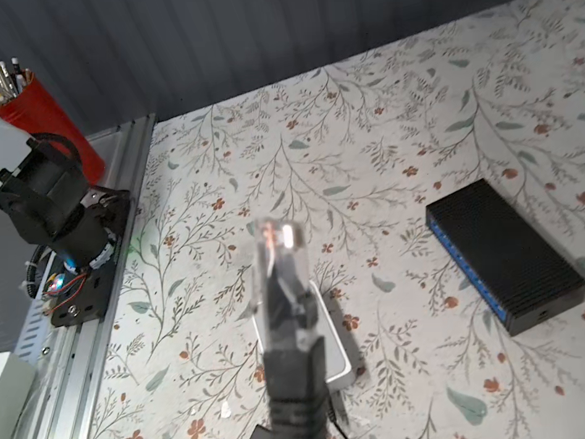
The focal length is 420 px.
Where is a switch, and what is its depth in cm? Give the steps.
Position in the image: (508, 256)
Opposite edges: (458, 190), (555, 315)
Span in the image = sqrt((555 - 458)**2 + (315 - 190)**2) = 158 px
True span ~ 14.1 cm
Distance = focal length * true span / span in the image = 420 * 14.1 / 158 = 37.5 cm
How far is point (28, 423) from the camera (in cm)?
43.0
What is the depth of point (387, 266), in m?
0.423
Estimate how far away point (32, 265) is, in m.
0.575
